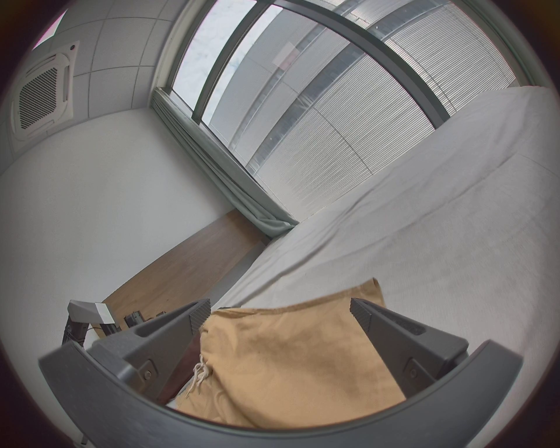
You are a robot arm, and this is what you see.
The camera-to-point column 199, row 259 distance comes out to 101cm.
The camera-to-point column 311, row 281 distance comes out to 37cm.
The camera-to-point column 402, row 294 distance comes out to 16cm.
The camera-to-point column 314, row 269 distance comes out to 41cm.
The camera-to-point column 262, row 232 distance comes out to 146cm.
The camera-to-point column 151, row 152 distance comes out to 113cm.
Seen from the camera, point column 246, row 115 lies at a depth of 110cm.
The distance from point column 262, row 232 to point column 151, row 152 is 139cm.
